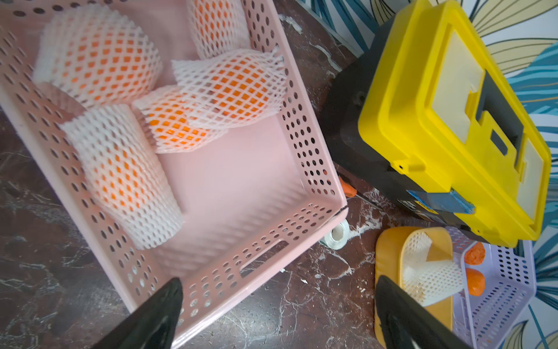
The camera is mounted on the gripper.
If the camera were level and pointing due north, would the yellow tray at (392, 240) be toward the east or west? Answer: East
Suppose the screwdriver at (363, 198) stays put and the gripper edges left from the camera's view. Does the gap between them shrink? Answer: No
Suppose the photo fades out column by column, beginning on the right. Is the screwdriver at (363, 198) gone before the middle of the picture? Answer: Yes
